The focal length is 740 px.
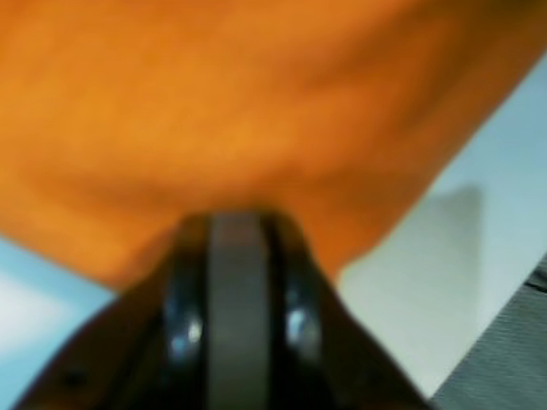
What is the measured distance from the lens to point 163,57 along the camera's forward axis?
0.438ft

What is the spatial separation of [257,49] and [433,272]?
0.056m

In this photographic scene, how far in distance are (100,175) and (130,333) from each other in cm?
4.9

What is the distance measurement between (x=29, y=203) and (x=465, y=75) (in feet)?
0.270

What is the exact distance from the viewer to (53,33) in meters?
0.131

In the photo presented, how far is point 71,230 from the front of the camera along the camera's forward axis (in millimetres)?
135

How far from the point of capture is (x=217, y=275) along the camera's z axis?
3.88 inches

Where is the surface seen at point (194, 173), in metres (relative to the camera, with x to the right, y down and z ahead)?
(-0.015, -0.005, 0.135)

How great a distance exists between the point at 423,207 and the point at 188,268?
61 mm

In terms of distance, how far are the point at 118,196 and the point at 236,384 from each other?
54mm

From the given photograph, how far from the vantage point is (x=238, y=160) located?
135 mm

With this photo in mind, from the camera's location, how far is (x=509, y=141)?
14.4 cm

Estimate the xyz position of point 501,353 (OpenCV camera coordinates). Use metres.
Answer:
(0.308, 0.204, 0.998)

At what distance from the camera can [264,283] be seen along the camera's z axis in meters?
0.098

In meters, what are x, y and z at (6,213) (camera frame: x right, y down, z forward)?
(-0.049, 0.002, 0.133)

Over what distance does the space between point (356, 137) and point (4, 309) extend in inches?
2.95

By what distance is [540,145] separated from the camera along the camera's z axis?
0.476 ft

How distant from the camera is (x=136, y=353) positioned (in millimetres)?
89
